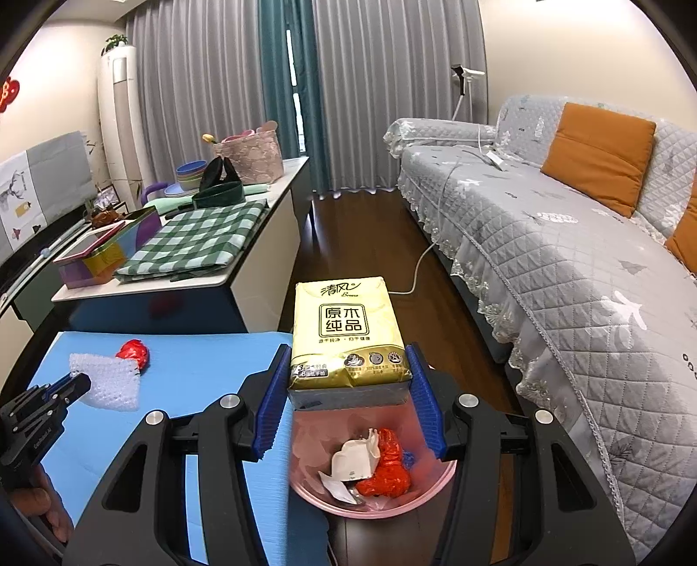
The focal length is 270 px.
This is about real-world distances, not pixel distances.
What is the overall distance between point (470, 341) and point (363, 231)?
872 mm

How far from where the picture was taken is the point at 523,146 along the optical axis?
3.565 ft

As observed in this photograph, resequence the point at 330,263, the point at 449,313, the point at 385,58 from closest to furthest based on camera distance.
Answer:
the point at 449,313 < the point at 330,263 < the point at 385,58

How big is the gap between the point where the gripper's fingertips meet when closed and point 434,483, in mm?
255

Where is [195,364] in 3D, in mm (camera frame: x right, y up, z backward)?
(-229, -118, -343)

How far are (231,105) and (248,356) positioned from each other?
2.111 metres

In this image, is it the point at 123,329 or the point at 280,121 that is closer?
the point at 123,329

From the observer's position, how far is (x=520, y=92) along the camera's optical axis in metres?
1.126

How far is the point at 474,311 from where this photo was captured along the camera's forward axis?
2.346 feet

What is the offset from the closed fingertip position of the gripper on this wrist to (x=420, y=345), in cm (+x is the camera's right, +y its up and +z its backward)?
(20.7, -13.6, -60.8)

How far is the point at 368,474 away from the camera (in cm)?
40.1

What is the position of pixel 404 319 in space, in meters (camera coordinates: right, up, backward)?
(0.177, -0.106, -0.833)

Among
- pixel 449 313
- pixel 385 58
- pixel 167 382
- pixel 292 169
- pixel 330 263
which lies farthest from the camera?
pixel 385 58

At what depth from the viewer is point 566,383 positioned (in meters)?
0.308

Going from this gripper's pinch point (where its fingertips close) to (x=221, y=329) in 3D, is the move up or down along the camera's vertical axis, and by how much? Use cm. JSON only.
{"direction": "down", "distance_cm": 3.3}

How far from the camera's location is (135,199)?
1459 mm

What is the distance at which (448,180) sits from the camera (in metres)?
0.797

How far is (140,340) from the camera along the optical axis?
0.362 metres

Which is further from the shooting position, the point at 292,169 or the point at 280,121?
the point at 280,121

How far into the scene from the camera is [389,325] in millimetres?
123

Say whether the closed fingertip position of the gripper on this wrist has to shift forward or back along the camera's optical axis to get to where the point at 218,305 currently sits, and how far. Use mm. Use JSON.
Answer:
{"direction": "forward", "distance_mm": 233}

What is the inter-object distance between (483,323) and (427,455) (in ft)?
1.320

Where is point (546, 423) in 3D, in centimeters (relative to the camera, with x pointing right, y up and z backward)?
(6.0, -4.2, -5.6)

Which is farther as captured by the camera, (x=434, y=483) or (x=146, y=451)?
(x=434, y=483)

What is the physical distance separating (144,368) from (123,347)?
0.195ft

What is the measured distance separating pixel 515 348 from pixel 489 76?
2177mm

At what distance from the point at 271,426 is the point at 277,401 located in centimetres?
1.2
